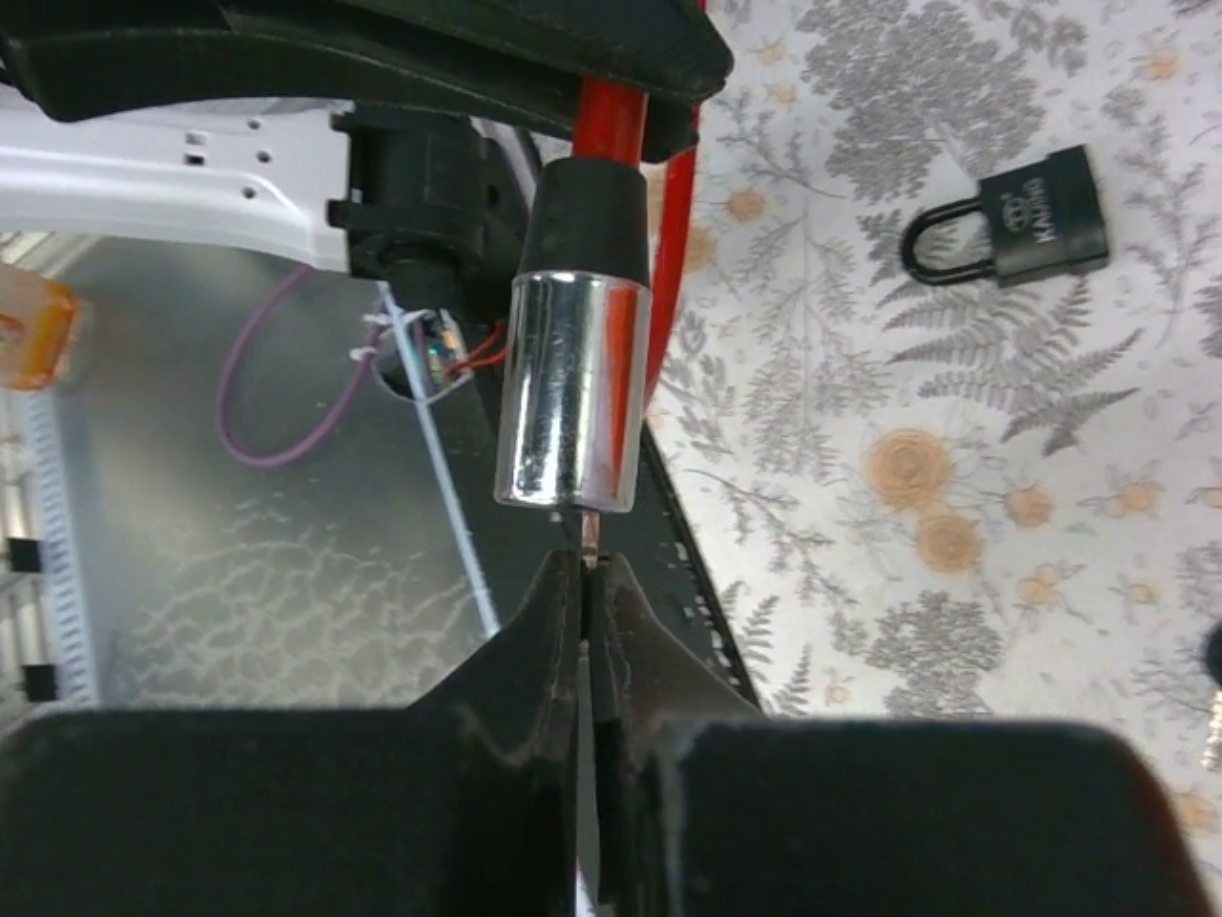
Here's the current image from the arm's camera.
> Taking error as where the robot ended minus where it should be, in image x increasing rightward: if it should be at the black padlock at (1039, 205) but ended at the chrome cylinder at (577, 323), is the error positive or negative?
Negative.
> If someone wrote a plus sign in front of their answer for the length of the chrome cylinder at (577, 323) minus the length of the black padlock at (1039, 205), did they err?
Yes.
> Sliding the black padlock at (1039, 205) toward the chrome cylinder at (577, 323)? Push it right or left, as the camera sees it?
Left.
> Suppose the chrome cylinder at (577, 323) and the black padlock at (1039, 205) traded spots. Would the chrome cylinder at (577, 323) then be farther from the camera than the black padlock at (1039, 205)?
Yes.
